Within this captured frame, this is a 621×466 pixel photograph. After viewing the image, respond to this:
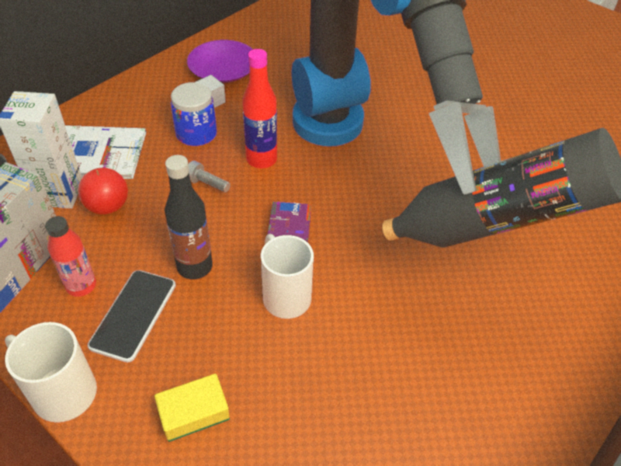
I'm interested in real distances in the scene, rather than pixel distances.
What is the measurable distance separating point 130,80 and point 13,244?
1.791ft

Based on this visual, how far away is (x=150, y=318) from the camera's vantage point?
98.2cm

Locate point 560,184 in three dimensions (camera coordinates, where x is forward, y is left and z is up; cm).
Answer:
(72.8, -28.4, 5.5)

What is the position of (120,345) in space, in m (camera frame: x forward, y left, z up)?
(0.951, 0.281, -0.166)

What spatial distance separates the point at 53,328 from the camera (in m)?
0.855

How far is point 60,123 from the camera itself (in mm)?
1066

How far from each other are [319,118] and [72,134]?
48.2 cm

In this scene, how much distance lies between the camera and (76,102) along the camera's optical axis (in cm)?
133.1

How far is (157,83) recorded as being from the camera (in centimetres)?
138.2

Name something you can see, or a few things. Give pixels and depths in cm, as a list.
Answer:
- bolt (206, 177): 116.1 cm
- bottle (186, 222): 93.9 cm

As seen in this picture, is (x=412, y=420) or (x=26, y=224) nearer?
(x=412, y=420)

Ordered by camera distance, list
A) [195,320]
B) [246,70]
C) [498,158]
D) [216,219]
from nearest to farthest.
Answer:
[498,158], [195,320], [216,219], [246,70]

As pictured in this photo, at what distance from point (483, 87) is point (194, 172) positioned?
0.672 meters

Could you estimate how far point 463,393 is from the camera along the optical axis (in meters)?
0.925

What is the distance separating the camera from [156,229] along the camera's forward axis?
1111 millimetres

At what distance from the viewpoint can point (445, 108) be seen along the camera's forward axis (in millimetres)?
787

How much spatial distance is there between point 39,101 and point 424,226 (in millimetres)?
640
